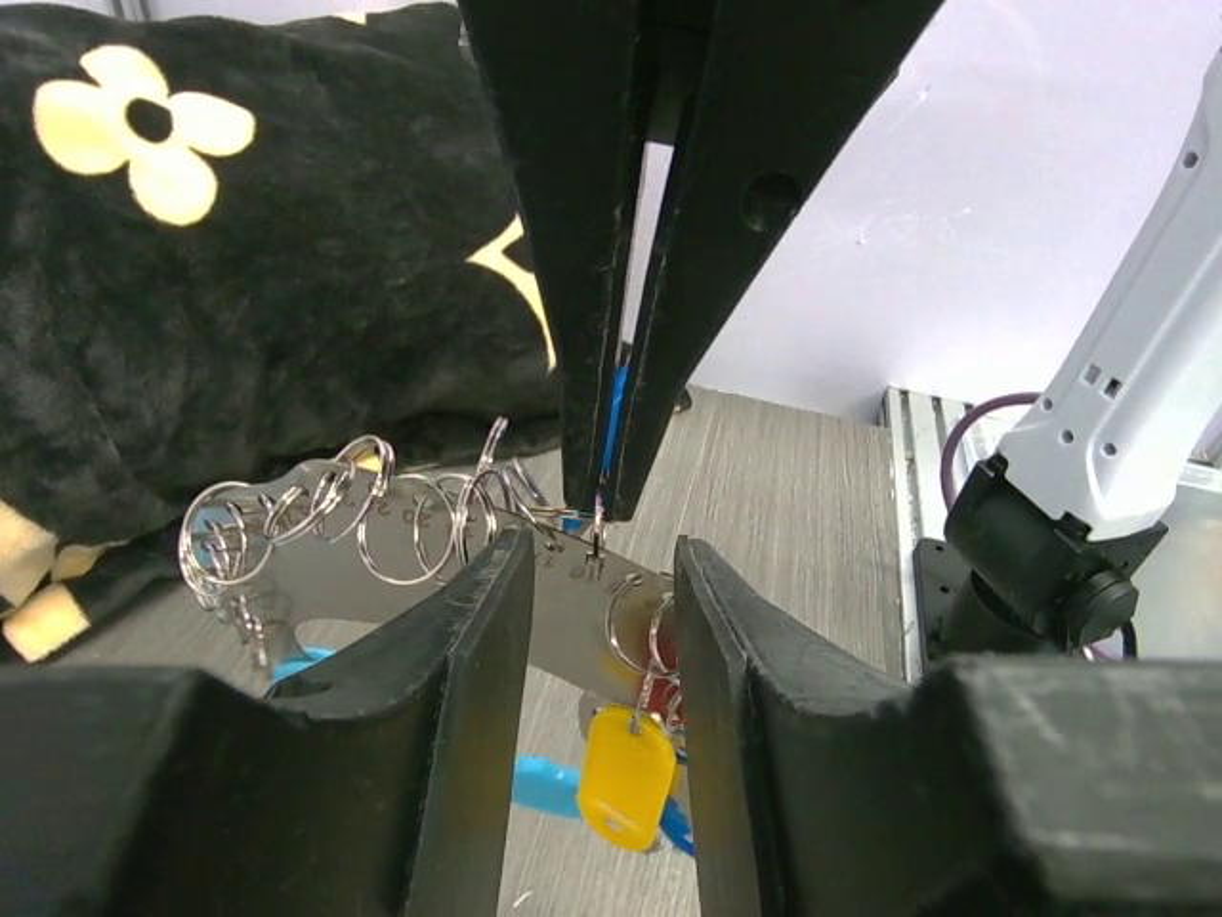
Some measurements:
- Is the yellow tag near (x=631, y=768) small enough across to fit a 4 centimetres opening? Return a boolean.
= true
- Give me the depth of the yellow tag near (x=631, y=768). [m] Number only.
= 0.161
